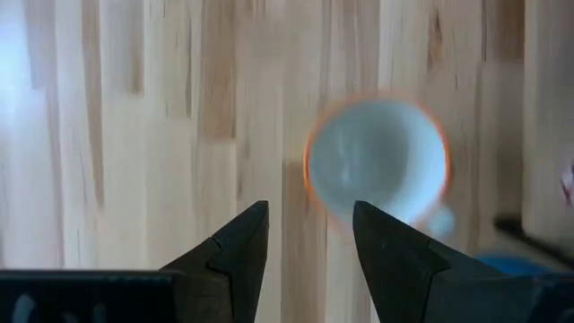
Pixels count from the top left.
Operator: how much to nudge the hand left or right for the orange lip
A: 0.034 m to the left B: 0.034 m to the right
Robot: B
Operator: How far in front of the tool tip does the orange lip sit along the gripper's axis, ignoring sideways offset?
A: 0.101 m B: 0.307 m C: 0.058 m D: 0.176 m
Robot: D
Operator: In the picture from the camera on the wrist, what's the up/down difference between the orange lip and the gripper's direction line? (Unit: metres)
Robot: 0.013 m up
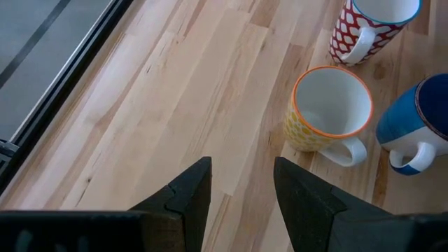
Operator: how much to nudge the hand left or right for the red-and-white patterned mug @ 372,20
A: 0.168 m to the left B: 0.168 m to the right
Robot: B
Operator: How far in front of the tool tip does the yellow-patterned mug @ 330,108 sit along the gripper's axis, ignoring sideways offset?
A: 0.200 m B: 0.414 m C: 0.857 m
Robot: A
Operator: In the picture from the camera on the wrist, what's the up/down difference between the red-and-white patterned mug @ 372,20 and the gripper's direction line?
A: 0.085 m up B: 0.085 m down
Robot: A
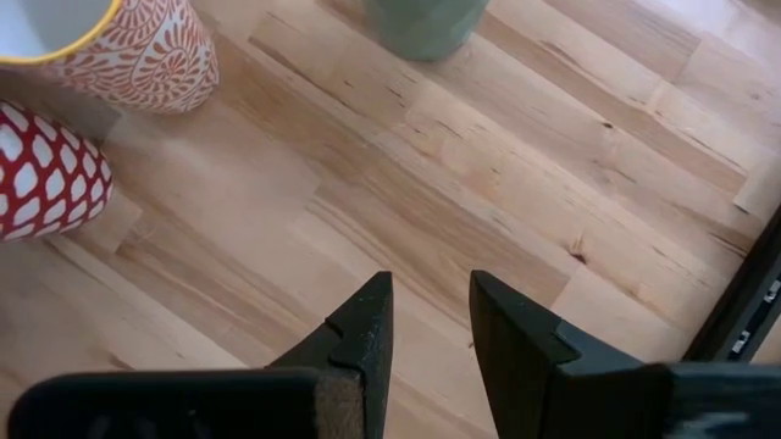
Operator: how much to nudge the hand left or right for the yellow-rimmed patterned mug @ 120,49
A: 0.133 m to the left B: 0.133 m to the right
Robot: A
Operator: How far in front of the tool tip does the yellow-rimmed patterned mug @ 120,49 sit along the gripper's axis, ignoring sideways offset?
A: 0.186 m B: 0.092 m
Robot: B
Operator: In the picture from the camera on the wrist, what's the up/down difference between the green mug @ 424,26 and the gripper's direction line?
A: 0.078 m up B: 0.078 m down
Robot: A
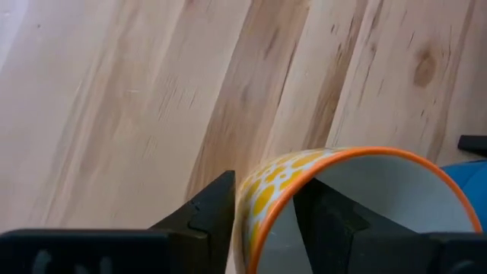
Operator: how much to nudge the hand left or right for the orange lip
(Unit: metres)
Robot: 0.019 m to the right
Operator: In the picture from the camera on the wrist, what's the up/down difference between the orange lip and the gripper's direction line?
A: 0.026 m down B: 0.026 m up
Robot: B
